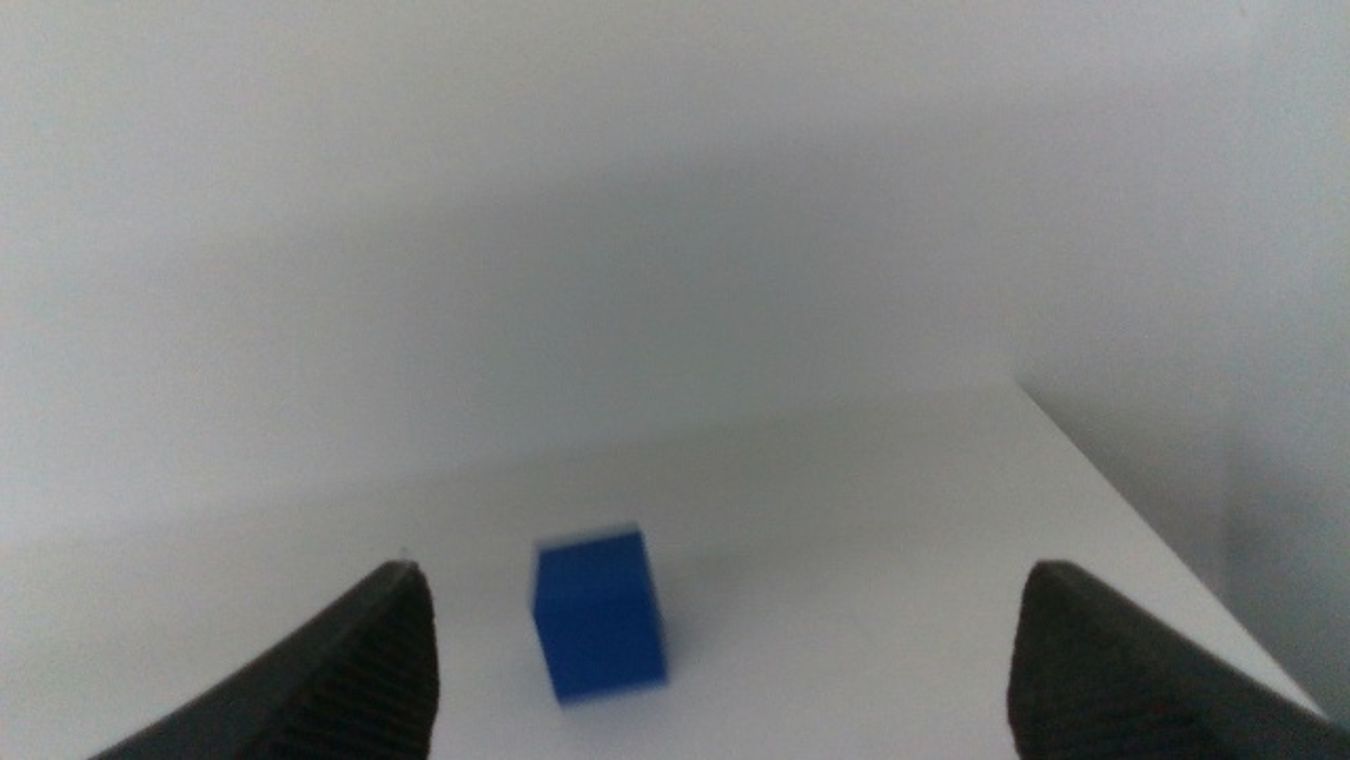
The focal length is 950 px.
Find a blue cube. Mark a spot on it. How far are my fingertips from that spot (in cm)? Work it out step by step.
Where the fingertips would meet: at (719, 642), depth ≈ 11.9 cm
Blue cube: at (598, 615), depth ≈ 40.0 cm
Forward = object depth - fingertip depth = 40.0 - 11.9 = 28.1 cm
Right of the fingertips ≈ -3.4 cm
Down from the fingertips ≈ 6.5 cm
Distance = √(forward² + right² + down²) = √(28.1² + (-3.4)² + 6.5²) = 29.0 cm
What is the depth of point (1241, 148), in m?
0.590
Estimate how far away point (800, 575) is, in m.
0.487
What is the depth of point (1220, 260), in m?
0.616
